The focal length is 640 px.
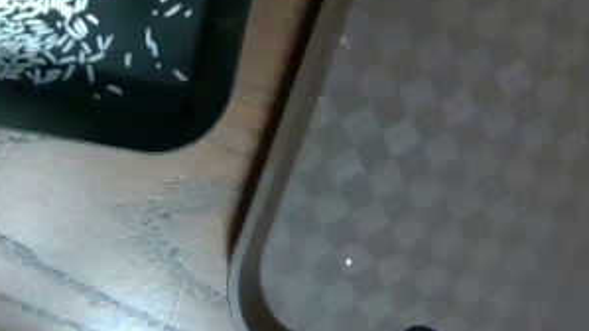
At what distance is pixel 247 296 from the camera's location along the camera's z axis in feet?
0.859

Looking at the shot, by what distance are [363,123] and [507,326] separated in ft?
0.374

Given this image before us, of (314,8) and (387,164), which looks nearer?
(314,8)

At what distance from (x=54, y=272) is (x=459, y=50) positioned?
0.599 feet

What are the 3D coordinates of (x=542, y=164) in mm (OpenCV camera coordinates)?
(99, -1, 282)

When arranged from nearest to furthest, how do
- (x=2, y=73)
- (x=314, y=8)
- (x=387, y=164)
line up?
(x=2, y=73) < (x=314, y=8) < (x=387, y=164)

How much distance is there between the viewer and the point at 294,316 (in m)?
0.273

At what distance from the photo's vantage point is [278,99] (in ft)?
0.822

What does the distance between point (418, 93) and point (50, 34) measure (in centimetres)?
14.3

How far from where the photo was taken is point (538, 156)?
28.0 centimetres

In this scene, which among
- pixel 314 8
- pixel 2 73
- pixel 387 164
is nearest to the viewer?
pixel 2 73

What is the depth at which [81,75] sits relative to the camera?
0.227 meters

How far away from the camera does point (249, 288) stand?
0.860 feet

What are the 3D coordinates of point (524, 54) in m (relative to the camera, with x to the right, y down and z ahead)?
(0.088, -0.044, 0.267)

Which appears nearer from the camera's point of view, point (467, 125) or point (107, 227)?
point (107, 227)

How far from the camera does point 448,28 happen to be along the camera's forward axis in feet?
0.843

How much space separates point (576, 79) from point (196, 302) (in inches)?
6.98

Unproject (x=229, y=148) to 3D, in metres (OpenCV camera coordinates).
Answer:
(-0.026, -0.007, 0.251)

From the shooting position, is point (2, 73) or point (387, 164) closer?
point (2, 73)

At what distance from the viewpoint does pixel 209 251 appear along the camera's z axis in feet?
0.855

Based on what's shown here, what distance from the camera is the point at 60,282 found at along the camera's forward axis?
249 mm

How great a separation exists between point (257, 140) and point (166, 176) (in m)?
0.038

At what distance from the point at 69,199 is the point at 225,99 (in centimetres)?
7.6
